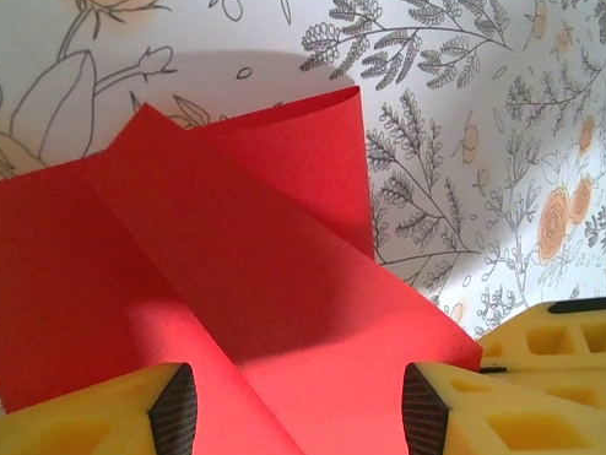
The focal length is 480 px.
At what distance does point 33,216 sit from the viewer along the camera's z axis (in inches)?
3.06

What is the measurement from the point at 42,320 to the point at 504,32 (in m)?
0.179

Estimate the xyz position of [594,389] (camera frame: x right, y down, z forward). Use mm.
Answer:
(65, 36, 109)

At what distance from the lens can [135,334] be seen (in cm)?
9.4

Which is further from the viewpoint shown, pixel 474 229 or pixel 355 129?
pixel 474 229

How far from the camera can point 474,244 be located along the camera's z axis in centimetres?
19.2

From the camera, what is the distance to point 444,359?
12.4cm

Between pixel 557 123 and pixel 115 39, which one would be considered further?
pixel 557 123

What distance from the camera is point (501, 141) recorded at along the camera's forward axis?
193mm

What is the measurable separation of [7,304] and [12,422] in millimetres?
20

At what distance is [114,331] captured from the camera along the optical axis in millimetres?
91

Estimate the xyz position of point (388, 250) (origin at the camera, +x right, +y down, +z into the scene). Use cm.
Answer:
(2.7, 0.7, 15.2)

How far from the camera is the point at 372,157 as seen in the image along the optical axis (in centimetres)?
13.8

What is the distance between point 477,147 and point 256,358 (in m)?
0.121

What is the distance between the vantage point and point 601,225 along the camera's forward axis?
1.029 feet

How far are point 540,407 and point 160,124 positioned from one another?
0.257 feet

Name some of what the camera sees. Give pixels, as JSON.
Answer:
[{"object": "paper", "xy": [238, 247]}]

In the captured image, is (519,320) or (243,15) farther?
(519,320)
